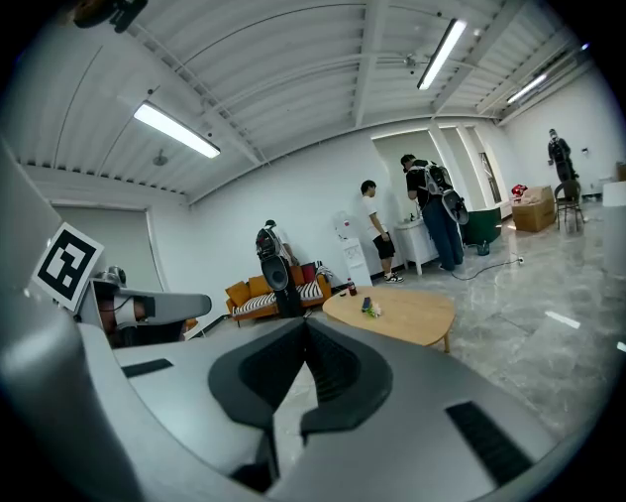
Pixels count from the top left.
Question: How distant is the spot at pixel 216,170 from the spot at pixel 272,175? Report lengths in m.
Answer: Approx. 1.151 m.

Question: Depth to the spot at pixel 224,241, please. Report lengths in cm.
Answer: Approx. 284.9 cm.

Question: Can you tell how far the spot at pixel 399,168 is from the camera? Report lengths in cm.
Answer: Approx. 248.1 cm.

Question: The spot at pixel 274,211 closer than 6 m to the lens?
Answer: Yes.

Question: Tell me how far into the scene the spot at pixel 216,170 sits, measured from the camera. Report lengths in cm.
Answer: Approx. 240.2 cm.

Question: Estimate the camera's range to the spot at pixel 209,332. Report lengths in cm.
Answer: Approx. 234.9 cm.

